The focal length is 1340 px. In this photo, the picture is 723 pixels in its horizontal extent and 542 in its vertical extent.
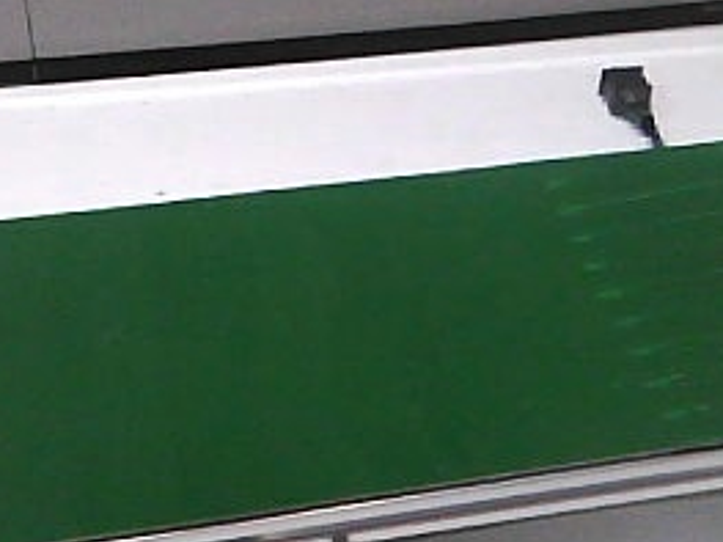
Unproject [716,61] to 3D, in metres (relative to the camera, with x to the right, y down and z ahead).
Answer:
(0.183, -0.108, 0.711)

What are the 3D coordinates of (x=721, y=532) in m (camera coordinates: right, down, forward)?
(0.130, 0.094, 0.489)

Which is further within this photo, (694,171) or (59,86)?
(59,86)

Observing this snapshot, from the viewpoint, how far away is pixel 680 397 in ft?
1.445

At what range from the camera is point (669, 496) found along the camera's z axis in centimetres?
43.5

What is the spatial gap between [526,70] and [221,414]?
1.097 ft

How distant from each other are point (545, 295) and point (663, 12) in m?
0.308

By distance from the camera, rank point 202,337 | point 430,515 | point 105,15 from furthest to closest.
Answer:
point 105,15
point 202,337
point 430,515

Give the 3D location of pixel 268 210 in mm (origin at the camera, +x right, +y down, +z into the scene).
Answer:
(-35, -22, 500)

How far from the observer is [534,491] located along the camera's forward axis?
416mm

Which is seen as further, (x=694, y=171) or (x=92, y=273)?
(x=694, y=171)

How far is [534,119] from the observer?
667 mm

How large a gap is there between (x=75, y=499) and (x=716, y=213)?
0.849 feet

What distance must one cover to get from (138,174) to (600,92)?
235 mm

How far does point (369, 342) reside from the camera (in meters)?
0.453

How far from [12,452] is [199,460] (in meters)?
0.058

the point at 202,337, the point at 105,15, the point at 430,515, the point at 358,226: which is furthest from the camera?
the point at 105,15

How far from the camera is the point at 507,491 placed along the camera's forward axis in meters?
0.414

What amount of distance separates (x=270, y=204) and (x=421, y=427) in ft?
0.389

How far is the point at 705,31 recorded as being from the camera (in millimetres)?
732

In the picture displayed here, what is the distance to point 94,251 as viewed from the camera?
480 millimetres

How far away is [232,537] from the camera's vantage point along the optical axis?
1.304 ft

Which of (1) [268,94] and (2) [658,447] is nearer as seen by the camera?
(2) [658,447]
